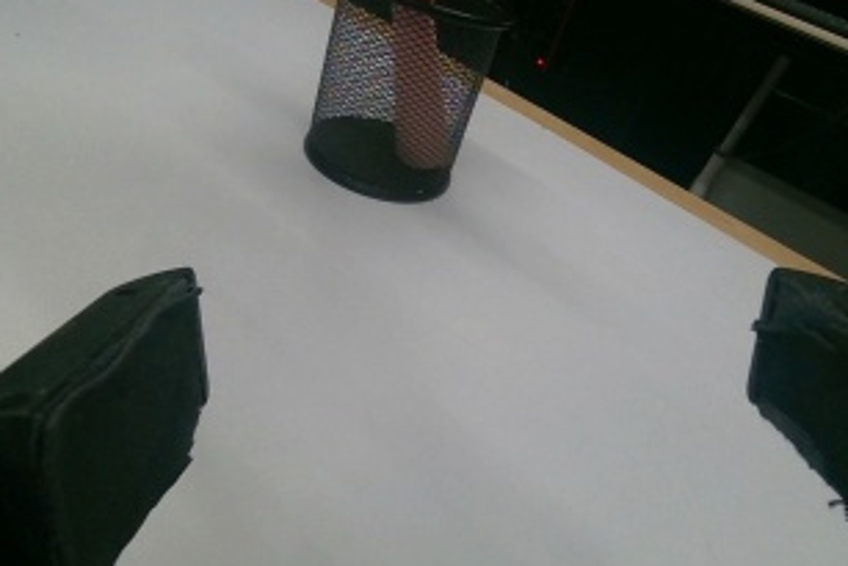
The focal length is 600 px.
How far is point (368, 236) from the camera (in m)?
0.276
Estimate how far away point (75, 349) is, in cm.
6.5
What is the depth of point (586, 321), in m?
0.275
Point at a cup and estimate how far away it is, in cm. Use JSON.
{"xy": [412, 45], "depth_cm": 26.4}
